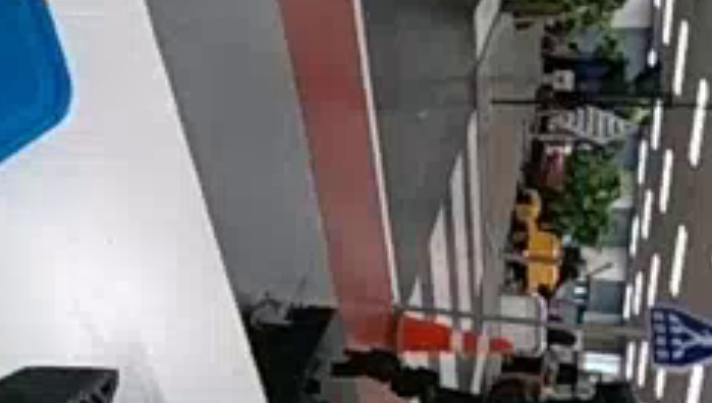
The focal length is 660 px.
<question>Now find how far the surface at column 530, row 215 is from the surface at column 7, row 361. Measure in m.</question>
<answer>10.46 m</answer>
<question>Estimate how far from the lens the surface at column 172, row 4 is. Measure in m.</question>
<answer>1.87 m</answer>
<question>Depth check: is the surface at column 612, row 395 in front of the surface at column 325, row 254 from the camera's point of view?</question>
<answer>yep</answer>
